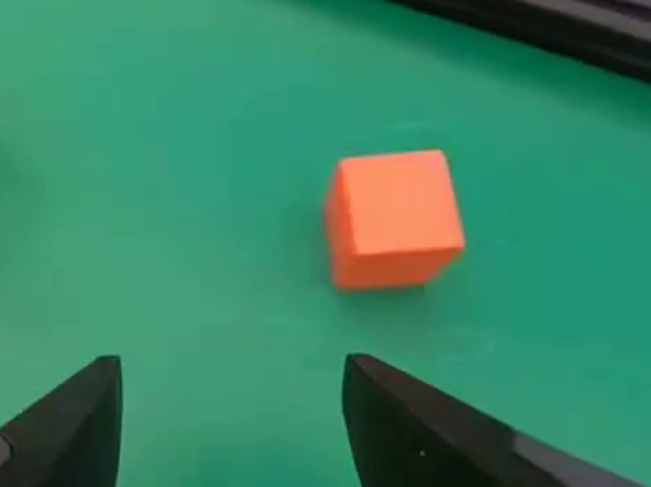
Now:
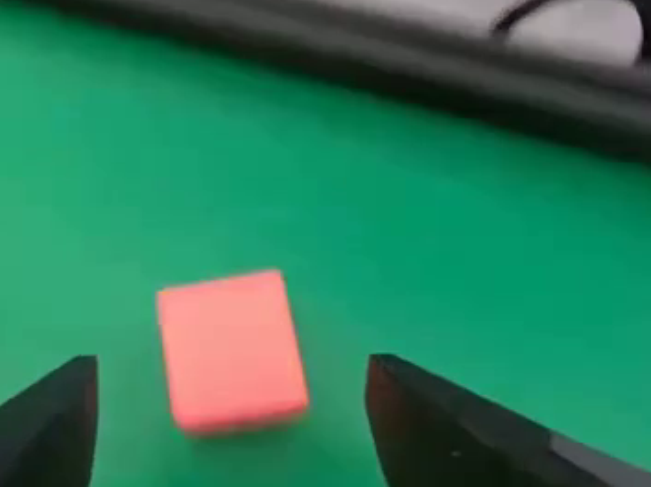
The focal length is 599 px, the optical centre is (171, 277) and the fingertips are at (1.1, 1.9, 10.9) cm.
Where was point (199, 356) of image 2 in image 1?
[373, 208]
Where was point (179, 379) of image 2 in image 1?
[357, 222]
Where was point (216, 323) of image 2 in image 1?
[388, 185]
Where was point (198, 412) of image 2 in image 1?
[371, 248]
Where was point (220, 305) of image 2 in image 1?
[391, 172]
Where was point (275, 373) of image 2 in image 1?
[436, 224]
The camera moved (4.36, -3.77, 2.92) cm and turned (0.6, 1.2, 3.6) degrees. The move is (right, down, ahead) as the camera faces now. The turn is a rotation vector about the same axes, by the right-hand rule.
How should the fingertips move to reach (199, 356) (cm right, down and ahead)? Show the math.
Match in image 1: (373, 208)
Lens distortion: small
With the camera's turn undone = (373, 208) rotated by (-0.6, -1.2, -3.6) degrees = (354, 203)
Disparity in x = 354 - 199 = 155 px
Pixels from centre = 354 - 171 = 183 px
Depth = (focal length * move right - pixels from centre * move ahead) / disparity = (599 * 4.36 - 183 * 2.92) / 155 = (2611.64 - 534.36) / 155 = 2077.28 / 155 = 13.4 cm
Right of the camera = (x - centre x) * depth / focal length = (199 - 171) * 13.4 / 599 = 0.6 cm
Down from the camera = (y - centre y) * depth / focal length = (356 - 277) * 13.4 / 599 = 1.8 cm
Offset = (right, down, depth) - fingertips = (0.6, 1.8, 13.4) - (1.1, 1.9, 10.9) = (-0.5, -0.1, 2.5) cm
Between the fingers? no
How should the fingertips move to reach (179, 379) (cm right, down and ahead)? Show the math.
Match in image 1: (357, 222)
Lens distortion: small
With the camera's turn undone = (357, 222) rotated by (-0.6, -1.2, -3.6) degrees = (340, 218)
Disparity in x = 340 - 179 = 161 px
Pixels from centre = 340 - 171 = 169 px
Depth = (focal length * move right - pixels from centre * move ahead) / disparity = (599 * 4.36 - 169 * 2.92) / 161 = (2611.64 - 493.48) / 161 = 2118.16 / 161 = 13.2 cm
Right of the camera = (x - centre x) * depth / focal length = (179 - 171) * 13.2 / 599 = 0.2 cm
Down from the camera = (y - centre y) * depth / focal length = (379 - 277) * 13.2 / 599 = 2.2 cm
Offset = (right, down, depth) - fingertips = (0.2, 2.2, 13.2) - (1.1, 1.9, 10.9) = (-0.9, 0.3, 2.3) cm
Between the fingers? no
